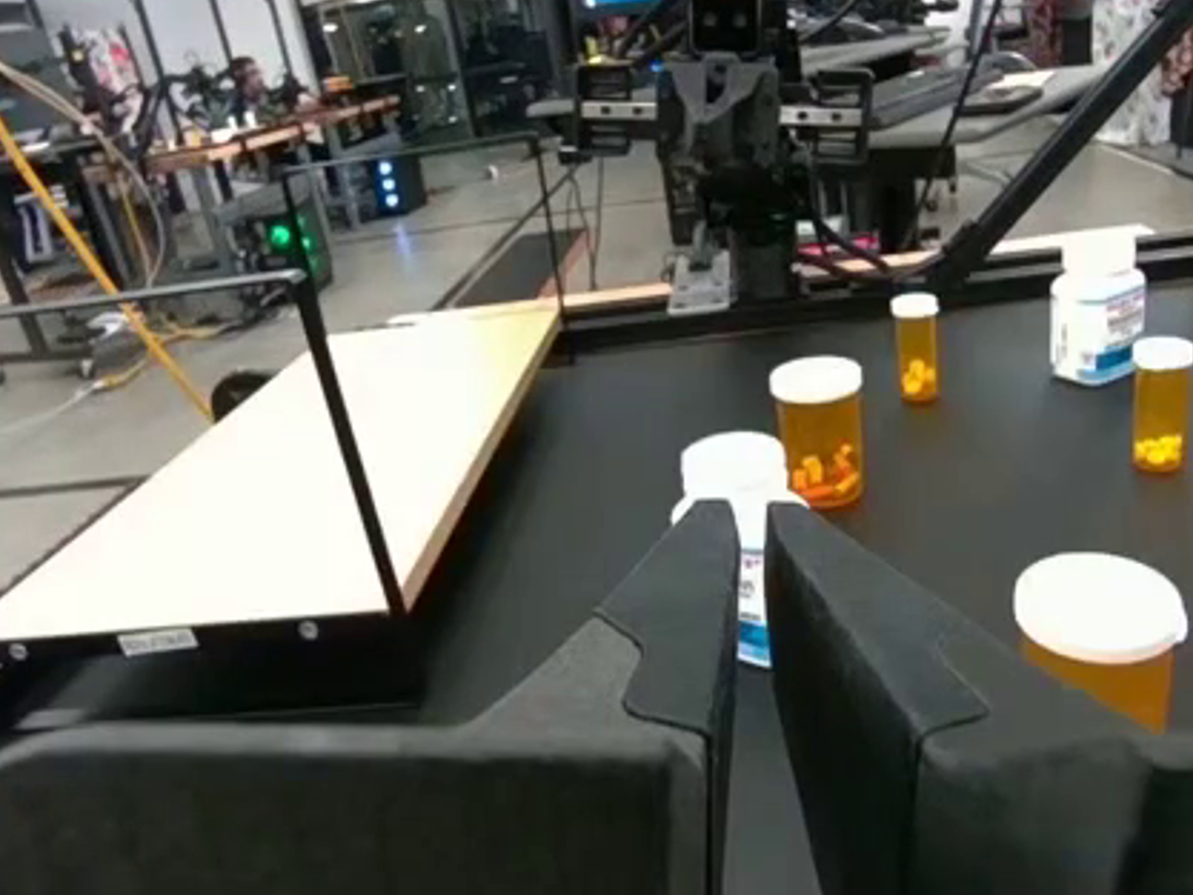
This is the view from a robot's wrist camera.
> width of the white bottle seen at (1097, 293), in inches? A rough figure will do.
2in.
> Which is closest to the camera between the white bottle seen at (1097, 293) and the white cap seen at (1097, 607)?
The white cap.
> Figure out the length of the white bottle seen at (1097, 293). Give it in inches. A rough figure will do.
3in.
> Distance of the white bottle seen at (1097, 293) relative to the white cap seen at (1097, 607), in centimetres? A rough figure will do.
32cm.
